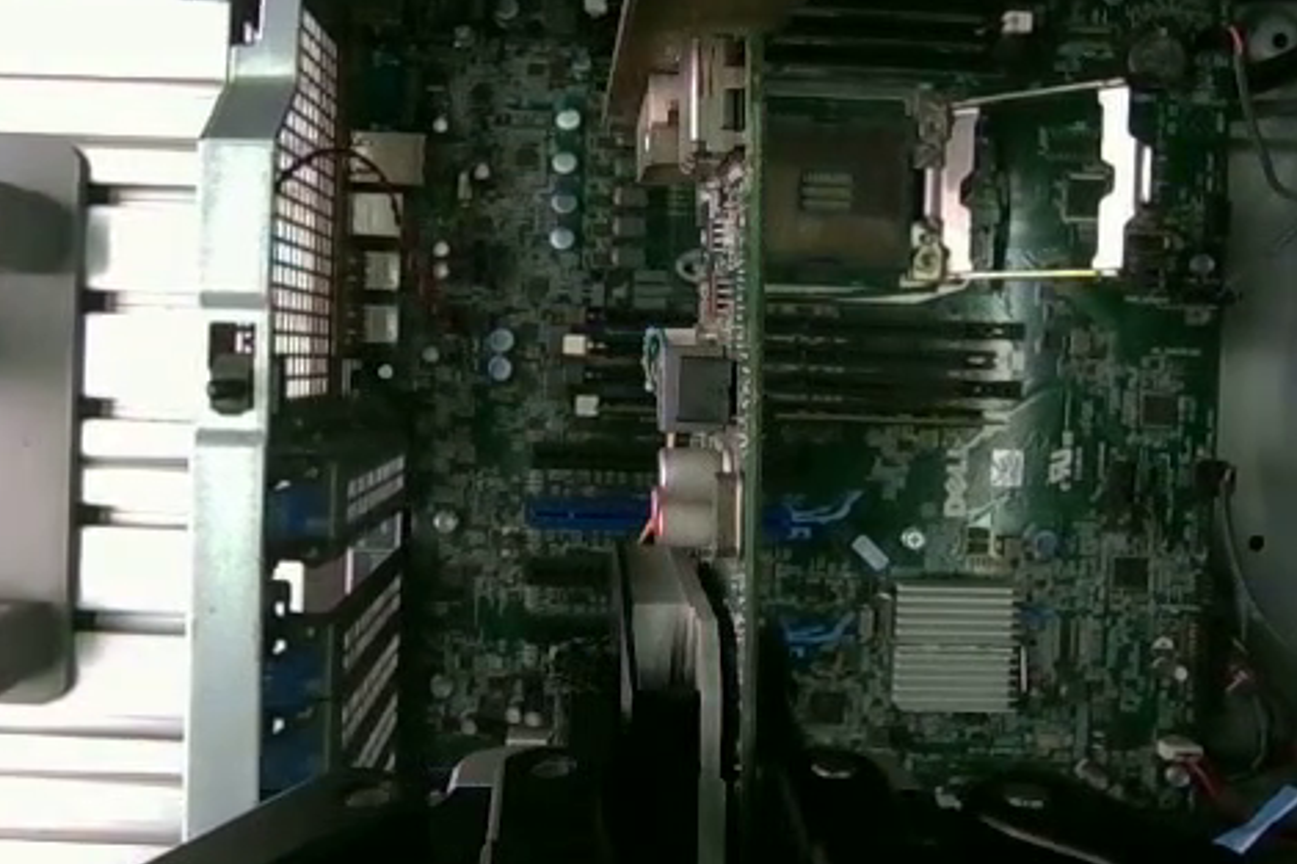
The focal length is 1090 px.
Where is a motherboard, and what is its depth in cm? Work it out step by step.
Position in the image: (964, 443)
Opposite edges: (362, 340), (1216, 383)
Size in pixels = √((1216 - 362)² + (383 - 340)²) = 855 px
Real size ≈ 29.9 cm
Depth = focal length × real size / size in pixels = 1090 × 29.9 / 855 = 38.1 cm
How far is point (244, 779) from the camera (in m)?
0.233
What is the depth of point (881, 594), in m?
0.380
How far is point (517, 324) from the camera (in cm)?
38.1
